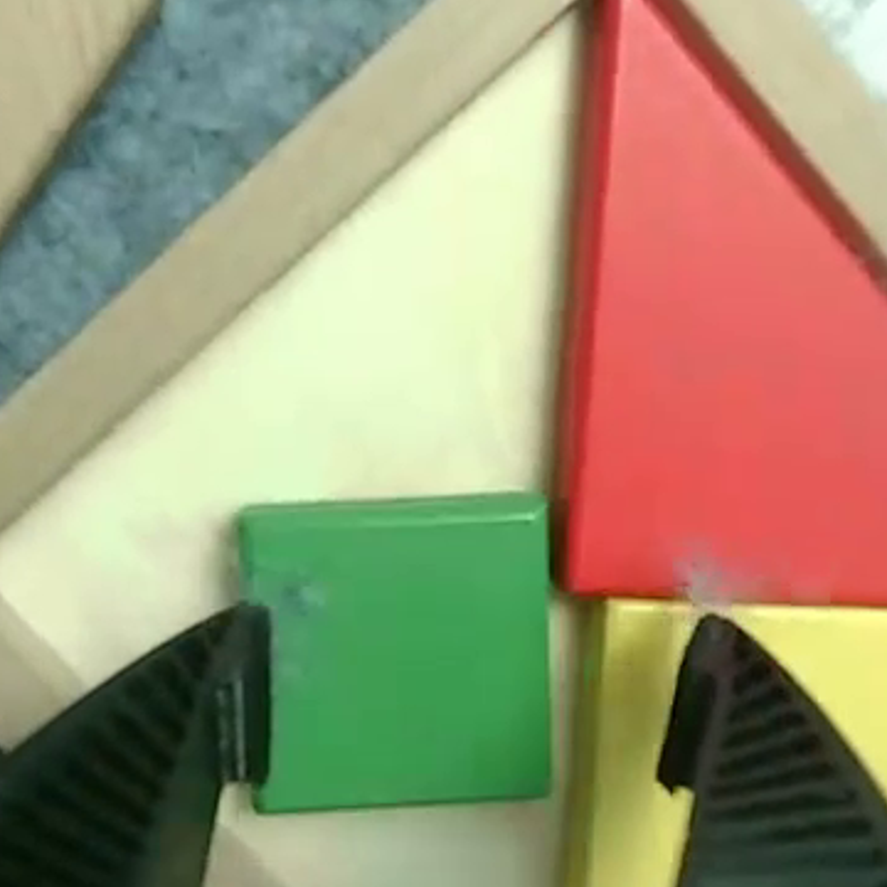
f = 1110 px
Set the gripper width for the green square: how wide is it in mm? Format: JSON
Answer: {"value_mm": 31}
